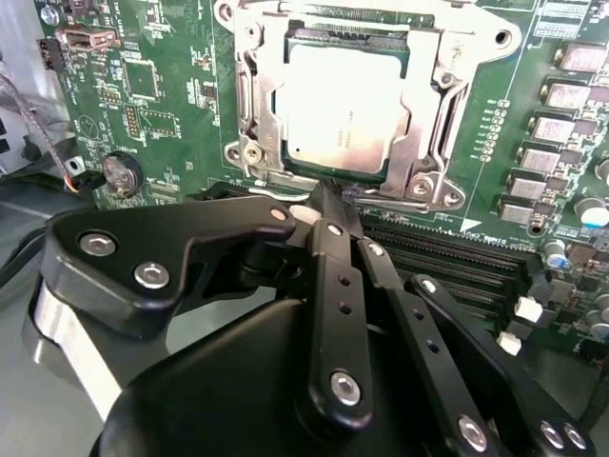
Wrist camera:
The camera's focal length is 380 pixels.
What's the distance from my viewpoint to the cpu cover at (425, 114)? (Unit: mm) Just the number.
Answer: 127
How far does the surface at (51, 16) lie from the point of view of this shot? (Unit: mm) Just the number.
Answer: 161
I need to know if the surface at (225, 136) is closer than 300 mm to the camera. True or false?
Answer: True
